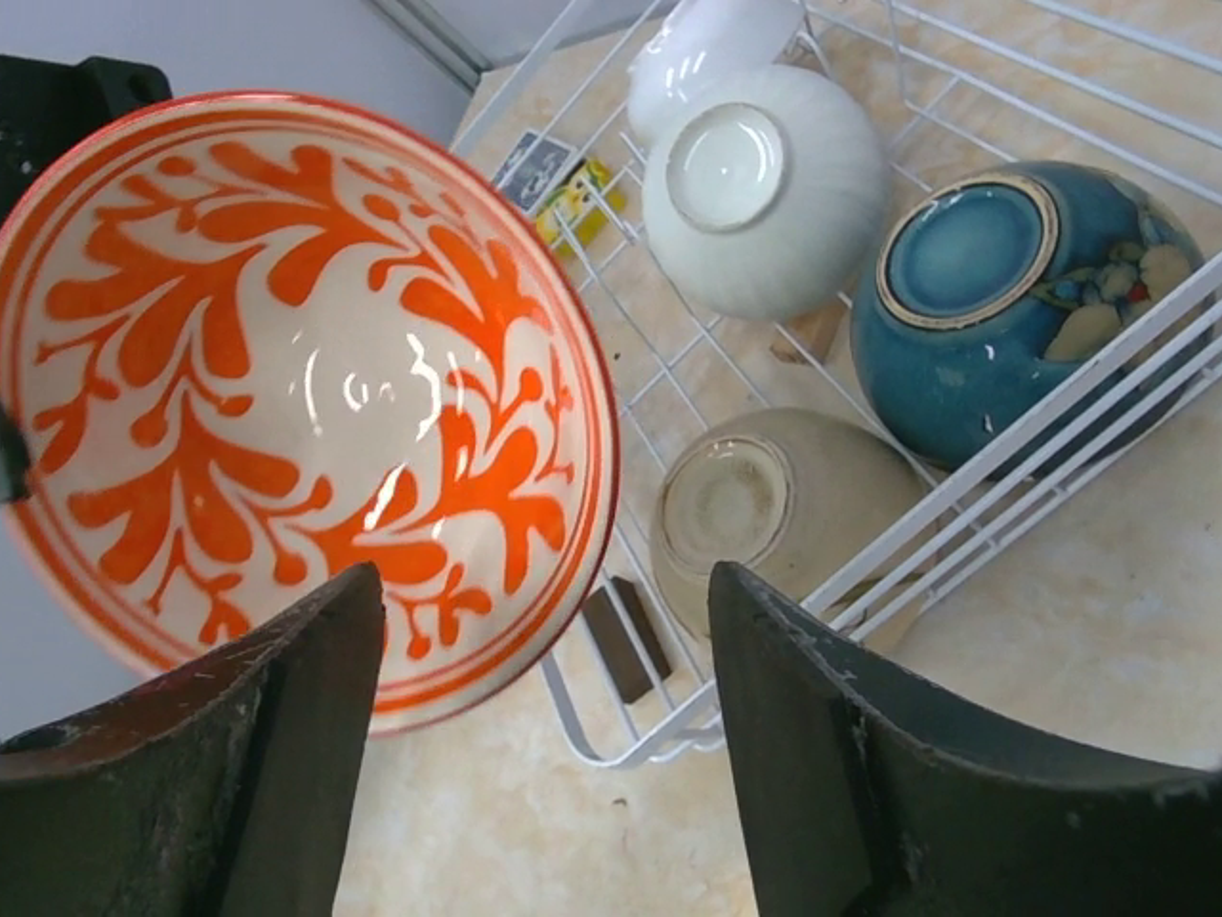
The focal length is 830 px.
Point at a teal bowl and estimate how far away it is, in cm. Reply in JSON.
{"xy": [1035, 256], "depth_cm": 26.4}
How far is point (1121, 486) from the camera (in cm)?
30.6
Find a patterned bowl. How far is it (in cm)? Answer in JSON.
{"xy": [289, 354], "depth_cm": 17.3}
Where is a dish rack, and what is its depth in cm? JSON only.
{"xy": [963, 90], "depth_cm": 42.2}
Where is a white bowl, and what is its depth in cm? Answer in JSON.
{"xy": [766, 167], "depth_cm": 34.4}
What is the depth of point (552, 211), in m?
0.607
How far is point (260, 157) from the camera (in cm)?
14.7
